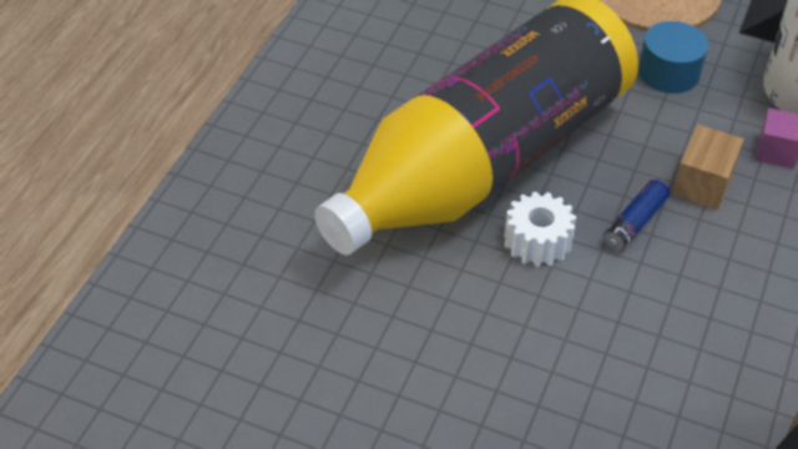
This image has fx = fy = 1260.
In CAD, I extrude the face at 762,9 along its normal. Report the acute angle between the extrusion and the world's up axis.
49°.
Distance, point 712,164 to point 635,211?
5 cm.
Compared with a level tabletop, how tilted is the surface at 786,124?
0°.
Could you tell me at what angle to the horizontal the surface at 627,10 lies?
0°.
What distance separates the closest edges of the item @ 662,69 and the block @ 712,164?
5 cm.
